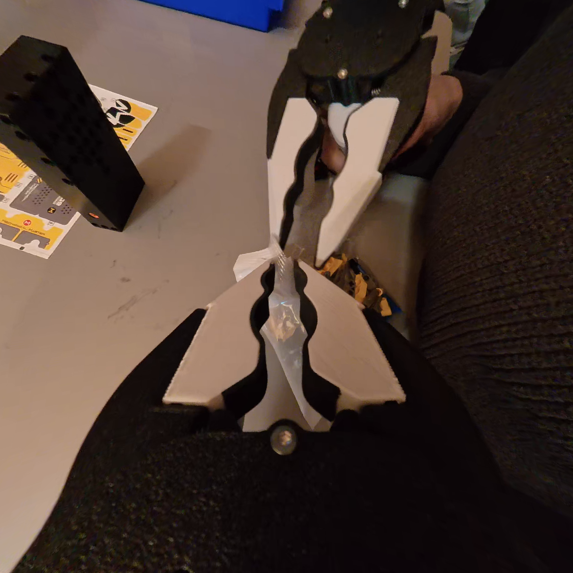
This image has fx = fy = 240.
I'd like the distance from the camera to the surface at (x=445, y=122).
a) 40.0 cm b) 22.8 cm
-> b
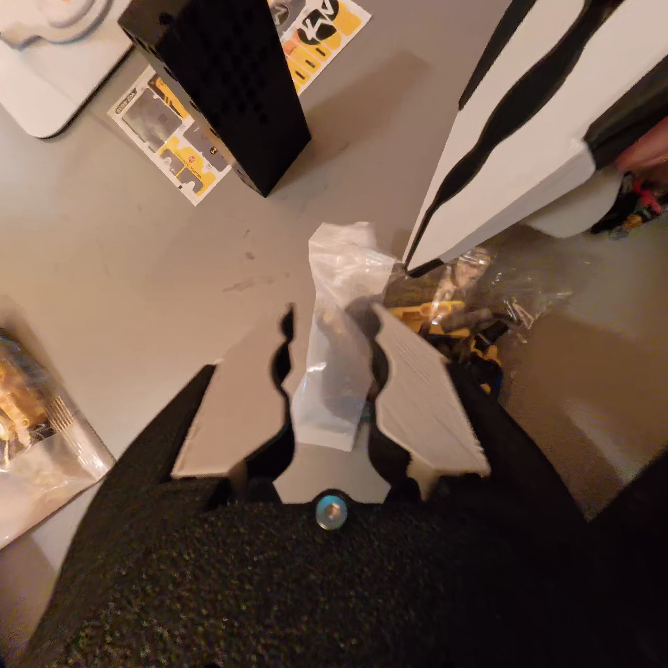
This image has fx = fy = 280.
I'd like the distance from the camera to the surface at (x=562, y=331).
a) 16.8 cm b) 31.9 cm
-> a
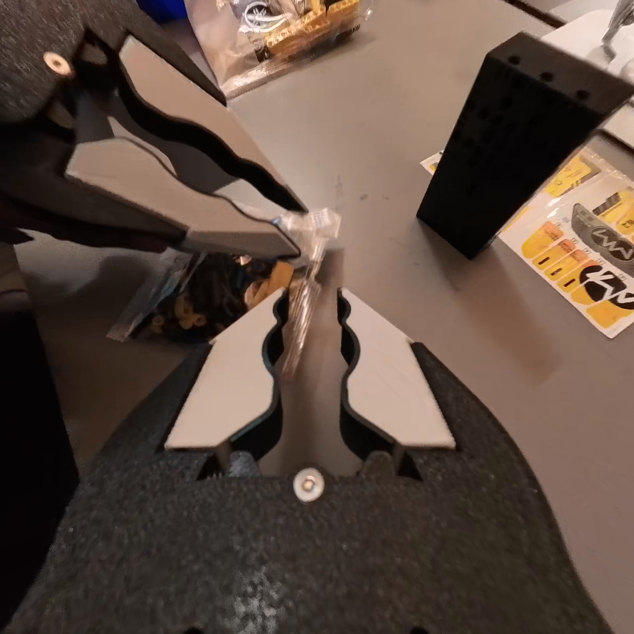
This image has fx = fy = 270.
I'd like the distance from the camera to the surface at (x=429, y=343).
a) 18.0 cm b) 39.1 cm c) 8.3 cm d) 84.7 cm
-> a
